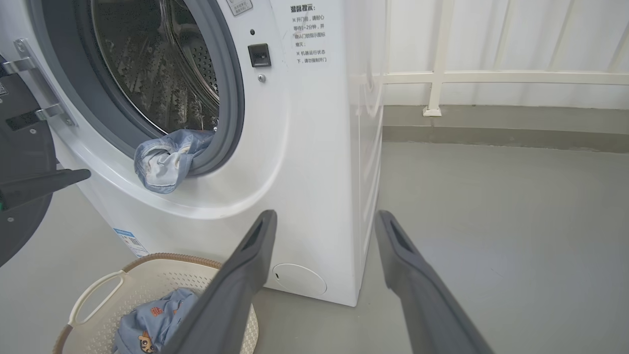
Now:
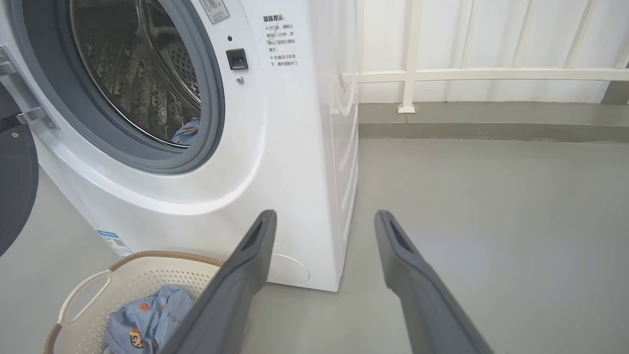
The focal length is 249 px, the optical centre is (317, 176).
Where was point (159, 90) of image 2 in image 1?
[180, 89]
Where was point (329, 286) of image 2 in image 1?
[347, 300]
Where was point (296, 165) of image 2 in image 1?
[319, 172]
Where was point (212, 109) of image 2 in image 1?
[231, 108]
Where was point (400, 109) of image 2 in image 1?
[425, 112]
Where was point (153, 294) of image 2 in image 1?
[165, 296]
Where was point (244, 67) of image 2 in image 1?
[267, 64]
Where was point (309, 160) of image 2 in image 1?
[333, 167]
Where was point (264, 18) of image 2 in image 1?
[292, 9]
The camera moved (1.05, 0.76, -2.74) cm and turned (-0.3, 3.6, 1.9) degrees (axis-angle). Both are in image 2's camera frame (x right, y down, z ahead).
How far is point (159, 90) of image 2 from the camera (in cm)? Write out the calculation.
In image 1: (180, 89)
Lens distortion: small
With the camera's turn undone = (180, 89) rotated by (0.3, -3.6, -1.9) degrees = (156, 89)
Parallax in x = 156 - 159 = -3 px, too small to triangulate
Depth by eye ≈ 61.0 cm
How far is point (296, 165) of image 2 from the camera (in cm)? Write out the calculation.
In image 1: (319, 172)
Lens distortion: small
With the camera's turn undone = (319, 172) rotated by (0.3, -3.6, -1.9) degrees = (303, 171)
Parallax in x = 303 - 296 = 7 px, too small to triangulate
Depth by eye ≈ 30.8 cm
